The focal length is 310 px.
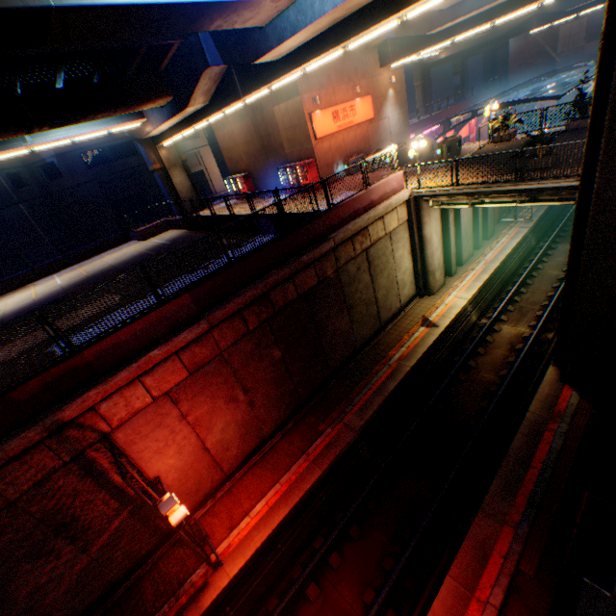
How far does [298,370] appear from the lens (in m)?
13.0

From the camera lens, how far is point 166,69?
17562mm

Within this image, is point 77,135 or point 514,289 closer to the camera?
point 514,289

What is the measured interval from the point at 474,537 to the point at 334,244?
407 inches

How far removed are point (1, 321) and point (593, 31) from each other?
7074cm

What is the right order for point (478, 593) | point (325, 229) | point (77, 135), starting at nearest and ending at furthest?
point (478, 593) → point (325, 229) → point (77, 135)

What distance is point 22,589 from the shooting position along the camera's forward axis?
311 inches

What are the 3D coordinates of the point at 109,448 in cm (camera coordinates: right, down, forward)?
(-555, 391, 859)

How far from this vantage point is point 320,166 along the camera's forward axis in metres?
22.0

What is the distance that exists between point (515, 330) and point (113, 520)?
1836cm

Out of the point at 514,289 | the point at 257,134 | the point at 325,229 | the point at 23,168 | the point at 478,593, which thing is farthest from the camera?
the point at 23,168

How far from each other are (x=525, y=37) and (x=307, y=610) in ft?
228

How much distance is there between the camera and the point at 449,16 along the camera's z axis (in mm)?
18312

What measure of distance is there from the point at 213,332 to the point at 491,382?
1196cm

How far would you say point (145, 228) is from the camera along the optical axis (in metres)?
24.7

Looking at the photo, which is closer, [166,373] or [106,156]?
[166,373]

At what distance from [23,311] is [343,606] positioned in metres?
20.2

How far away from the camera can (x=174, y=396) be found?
9531 mm

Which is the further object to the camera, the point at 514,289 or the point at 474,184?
the point at 514,289

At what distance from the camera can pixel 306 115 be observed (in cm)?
2031

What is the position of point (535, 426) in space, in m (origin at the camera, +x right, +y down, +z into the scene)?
(7.55, 3.94, 10.22)

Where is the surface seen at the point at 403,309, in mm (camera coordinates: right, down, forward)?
(5471, 82, 17594)

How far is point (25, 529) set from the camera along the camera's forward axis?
7.64 m
